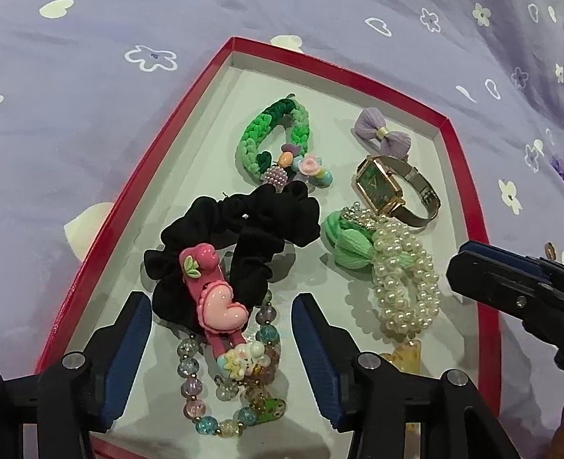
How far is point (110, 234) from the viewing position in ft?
0.39

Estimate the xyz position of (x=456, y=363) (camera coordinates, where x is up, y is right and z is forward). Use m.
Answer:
(-0.079, 0.109, 0.159)

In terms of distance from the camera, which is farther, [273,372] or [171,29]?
[171,29]

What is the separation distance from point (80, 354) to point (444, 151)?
295 mm

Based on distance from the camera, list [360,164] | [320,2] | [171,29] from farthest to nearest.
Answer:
[320,2] → [171,29] → [360,164]

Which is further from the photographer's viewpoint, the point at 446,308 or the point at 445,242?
the point at 445,242

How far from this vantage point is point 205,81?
19.4cm

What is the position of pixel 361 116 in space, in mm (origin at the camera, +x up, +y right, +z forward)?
(87, 65, 234)

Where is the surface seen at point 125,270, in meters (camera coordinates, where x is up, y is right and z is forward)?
(-0.020, -0.072, 0.133)

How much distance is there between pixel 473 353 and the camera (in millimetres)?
159

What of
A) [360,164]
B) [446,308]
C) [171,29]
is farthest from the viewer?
[171,29]

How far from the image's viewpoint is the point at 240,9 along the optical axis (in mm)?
273

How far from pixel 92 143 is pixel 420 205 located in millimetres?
224

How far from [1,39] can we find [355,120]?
33.1 centimetres

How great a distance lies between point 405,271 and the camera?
0.548 feet

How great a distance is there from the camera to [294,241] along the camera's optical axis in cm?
14.2

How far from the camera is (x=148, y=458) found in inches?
3.72

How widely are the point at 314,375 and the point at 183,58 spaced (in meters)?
0.23

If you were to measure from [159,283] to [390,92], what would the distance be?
9.61 inches

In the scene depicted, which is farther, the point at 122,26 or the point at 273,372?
the point at 122,26

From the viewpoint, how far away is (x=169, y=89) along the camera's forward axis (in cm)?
19.6

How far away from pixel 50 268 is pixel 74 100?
119mm

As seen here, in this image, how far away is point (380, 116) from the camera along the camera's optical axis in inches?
8.90
